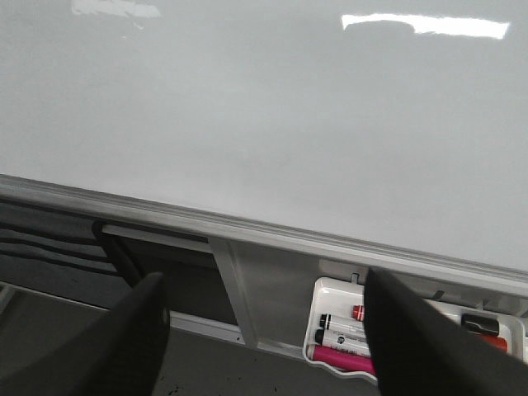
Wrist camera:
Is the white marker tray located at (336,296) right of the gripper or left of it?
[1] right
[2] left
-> 1
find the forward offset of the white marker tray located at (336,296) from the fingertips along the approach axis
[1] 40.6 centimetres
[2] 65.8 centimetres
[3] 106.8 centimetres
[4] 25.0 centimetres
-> 4
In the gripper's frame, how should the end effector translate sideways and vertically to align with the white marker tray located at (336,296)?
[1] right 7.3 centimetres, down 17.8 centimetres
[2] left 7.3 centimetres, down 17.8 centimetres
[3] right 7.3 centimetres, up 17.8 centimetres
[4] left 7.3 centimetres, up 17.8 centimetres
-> 1
